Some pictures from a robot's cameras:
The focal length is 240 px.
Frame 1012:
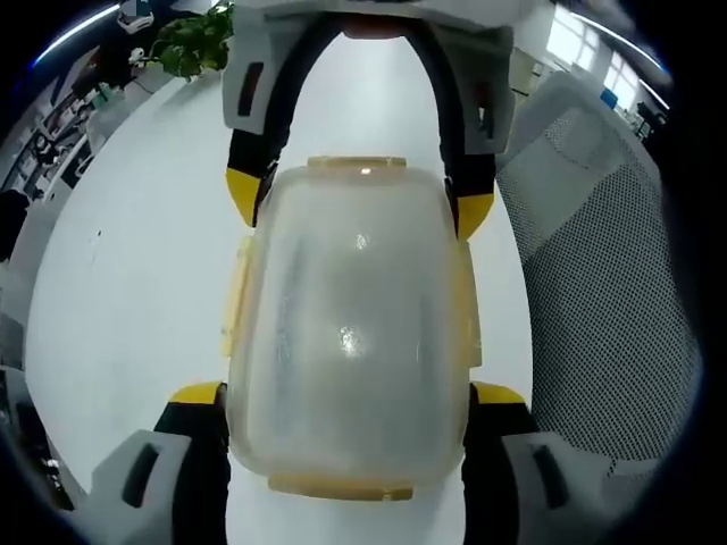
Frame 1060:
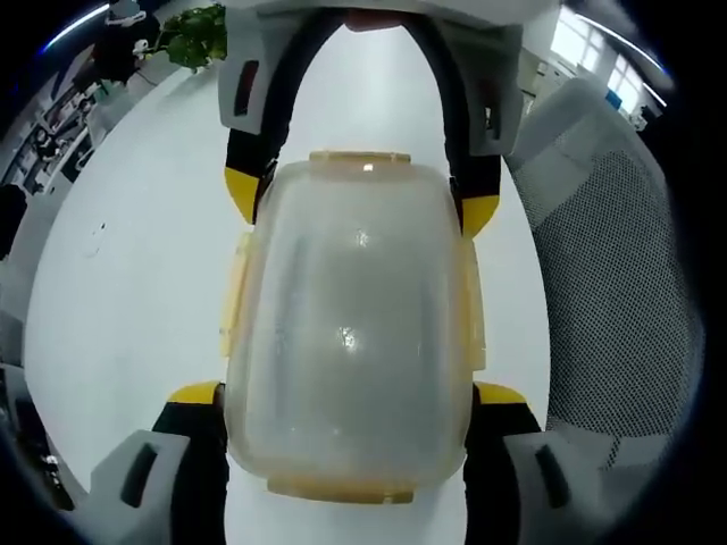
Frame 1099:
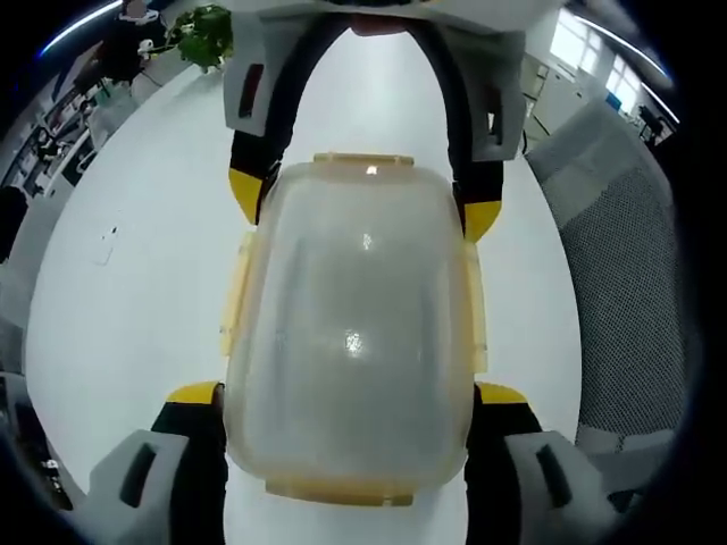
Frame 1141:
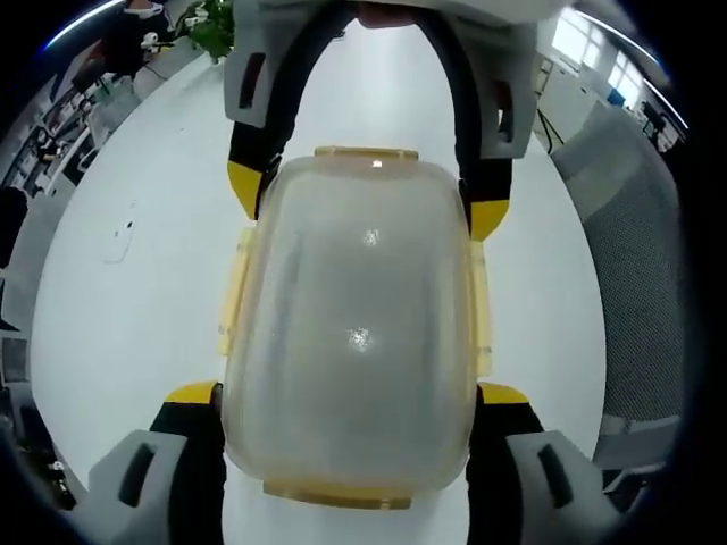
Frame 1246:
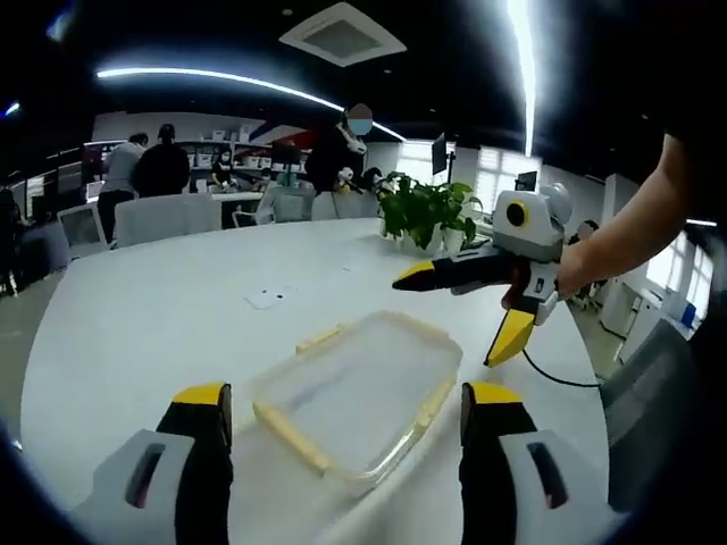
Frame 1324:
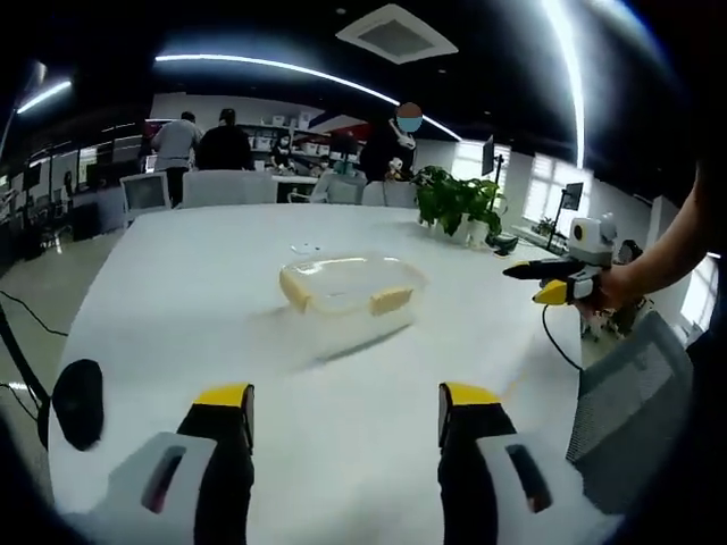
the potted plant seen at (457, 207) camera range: 0.775 meters.
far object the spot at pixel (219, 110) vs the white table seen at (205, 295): The spot at pixel (219, 110).
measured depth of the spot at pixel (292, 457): 0.137 meters.
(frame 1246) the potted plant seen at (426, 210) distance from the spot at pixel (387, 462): 0.714 meters.
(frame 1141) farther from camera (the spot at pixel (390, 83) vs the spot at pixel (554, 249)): The spot at pixel (390, 83).
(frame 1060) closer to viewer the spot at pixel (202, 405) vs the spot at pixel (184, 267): The spot at pixel (202, 405).
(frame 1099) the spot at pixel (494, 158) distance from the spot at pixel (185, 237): 0.265 meters.
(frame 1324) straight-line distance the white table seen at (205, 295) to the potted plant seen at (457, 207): 0.792 meters.
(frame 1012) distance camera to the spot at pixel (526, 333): 0.163 meters.
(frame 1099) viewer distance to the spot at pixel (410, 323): 0.116 meters.
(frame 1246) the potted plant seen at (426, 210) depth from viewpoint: 0.719 meters.
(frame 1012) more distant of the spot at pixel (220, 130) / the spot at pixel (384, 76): The spot at pixel (384, 76).
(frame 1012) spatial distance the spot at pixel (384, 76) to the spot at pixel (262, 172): 0.427 meters.
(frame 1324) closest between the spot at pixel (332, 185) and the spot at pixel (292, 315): The spot at pixel (292, 315).
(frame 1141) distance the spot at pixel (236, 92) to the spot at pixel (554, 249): 0.280 meters.
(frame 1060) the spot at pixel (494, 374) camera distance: 0.150 meters.
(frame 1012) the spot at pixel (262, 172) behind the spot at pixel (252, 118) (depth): 0.026 meters.
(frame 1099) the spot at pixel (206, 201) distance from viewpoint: 0.218 meters.
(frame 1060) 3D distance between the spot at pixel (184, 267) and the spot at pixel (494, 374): 0.283 meters.
